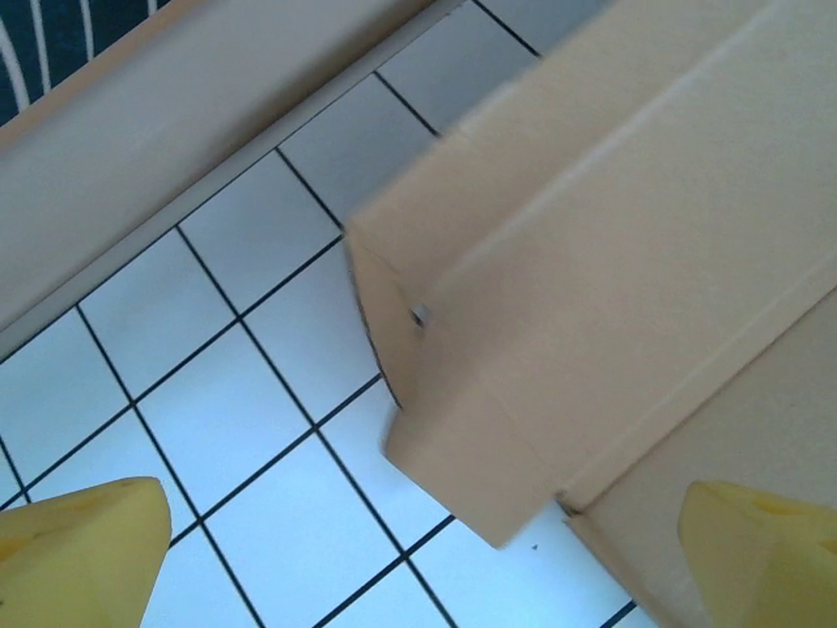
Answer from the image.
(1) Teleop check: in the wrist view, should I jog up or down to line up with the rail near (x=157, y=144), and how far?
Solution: 0.7 in up
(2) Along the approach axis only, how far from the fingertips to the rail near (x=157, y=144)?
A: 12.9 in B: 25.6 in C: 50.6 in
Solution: A
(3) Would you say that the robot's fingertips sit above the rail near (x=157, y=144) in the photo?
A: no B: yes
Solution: A
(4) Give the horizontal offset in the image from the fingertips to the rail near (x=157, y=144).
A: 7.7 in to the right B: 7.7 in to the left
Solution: B
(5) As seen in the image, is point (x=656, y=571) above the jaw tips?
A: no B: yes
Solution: A
